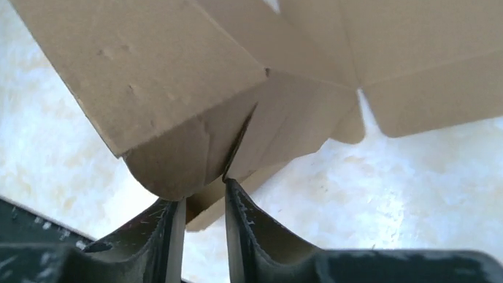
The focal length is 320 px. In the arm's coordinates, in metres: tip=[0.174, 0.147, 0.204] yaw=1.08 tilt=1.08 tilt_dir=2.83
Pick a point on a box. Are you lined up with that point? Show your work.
Box: pixel (415, 26)
Going straight down, the gripper lands at: (205, 186)
Error right in the picture: about 0.150 m
Error up in the picture: about 0.158 m
Picture right, in the arm's axes = (cos(yaw), sin(yaw)) = (cos(1.08), sin(1.08)) = (0.471, 0.882)
Picture up, in the arm's axes = (-sin(yaw), cos(yaw)) = (-0.882, 0.471)
Move = error right * picture right + error up * picture up = 0.150 * (0.471, 0.882) + 0.158 * (-0.882, 0.471) = (-0.069, 0.207) m
New position = tip + move = (0.174, 0.147) + (-0.069, 0.207) = (0.105, 0.354) m
Distance to move = sqrt((-0.069)^2 + 0.207^2) = 0.218 m
Lined up (within 0.02 m)? 0.218 >= 0.02, so no
